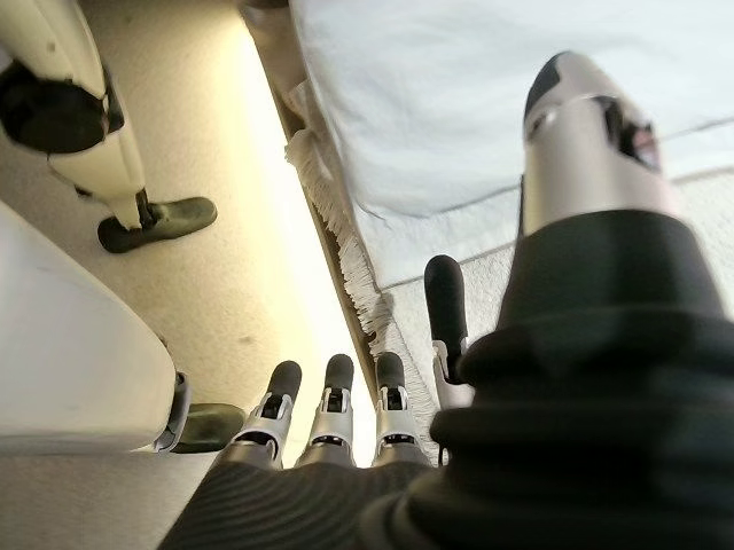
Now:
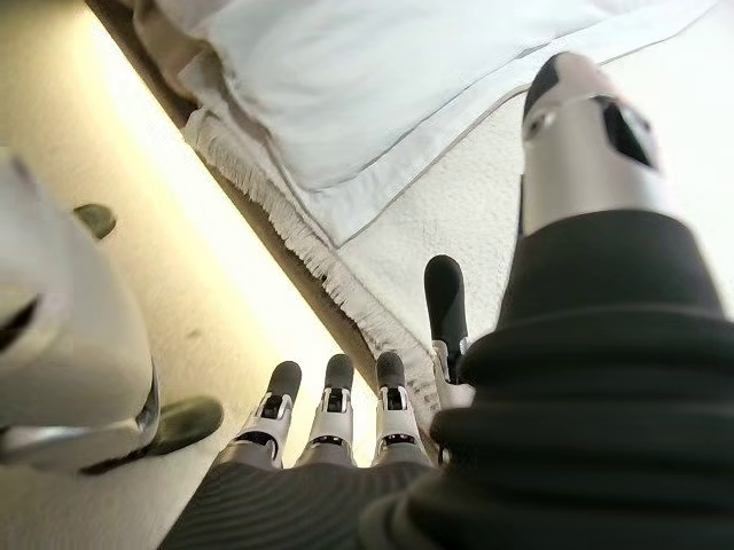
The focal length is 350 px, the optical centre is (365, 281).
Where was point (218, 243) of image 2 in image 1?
[296, 257]
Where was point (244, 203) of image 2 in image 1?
[322, 229]
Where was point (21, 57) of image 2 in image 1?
[182, 52]
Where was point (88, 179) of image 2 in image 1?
[205, 171]
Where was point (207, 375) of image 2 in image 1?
[246, 385]
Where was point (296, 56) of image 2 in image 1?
[405, 93]
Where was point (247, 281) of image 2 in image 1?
[311, 301]
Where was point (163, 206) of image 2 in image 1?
[258, 210]
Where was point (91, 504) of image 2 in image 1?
[111, 473]
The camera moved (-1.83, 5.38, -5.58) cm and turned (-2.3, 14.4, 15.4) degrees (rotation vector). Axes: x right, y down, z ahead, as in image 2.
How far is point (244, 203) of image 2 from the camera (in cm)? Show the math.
Match in image 1: (322, 229)
Lens distortion: small
Without the rotation = (322, 229) rotated by (2.3, -14.4, -15.4) degrees = (213, 237)
Shift in y = 237 - 203 = 34 px
Pixels from centre = 237 - 281 = -44 px
Depth = (focal length * move down - pixels from centre * move ahead) / shift = (350 * 5.38 - (-44) * (-5.58)) / 34 = (1883 - 245.52) / 34 = 1637.48 / 34 = 48.2 cm
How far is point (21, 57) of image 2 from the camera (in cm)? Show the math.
Match in image 1: (182, 52)
Lens distortion: too large to triangulate
Depth by eye ~ 62.6 cm
